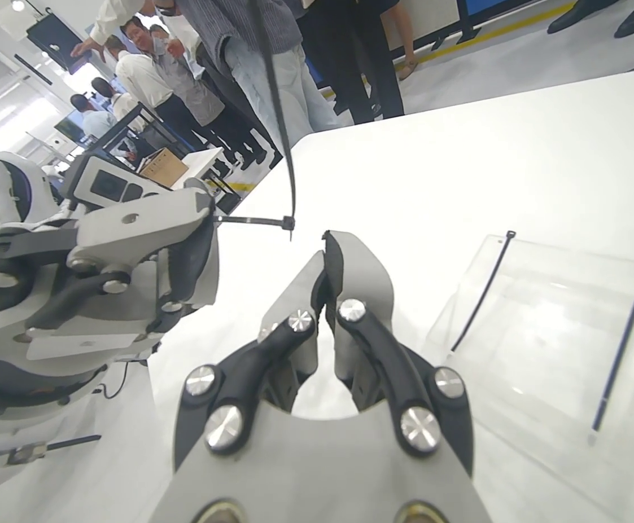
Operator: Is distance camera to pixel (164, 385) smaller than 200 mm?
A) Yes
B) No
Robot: B
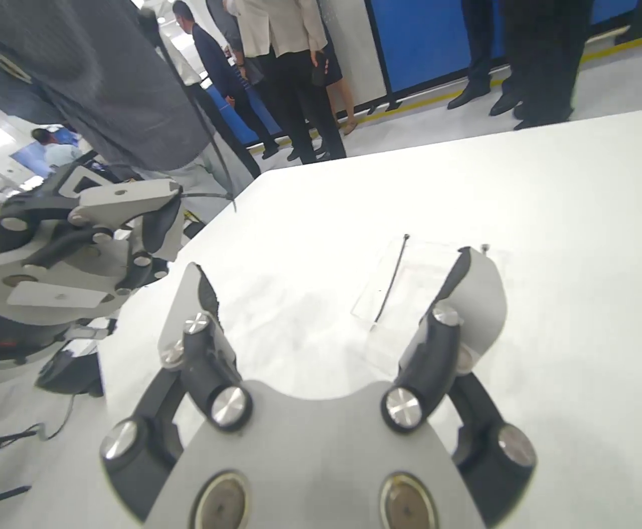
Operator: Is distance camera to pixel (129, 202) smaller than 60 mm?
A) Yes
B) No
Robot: B
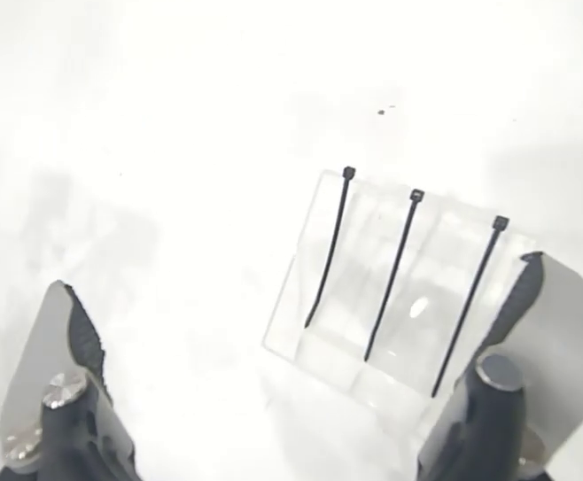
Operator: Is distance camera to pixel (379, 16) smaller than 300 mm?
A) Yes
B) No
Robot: A
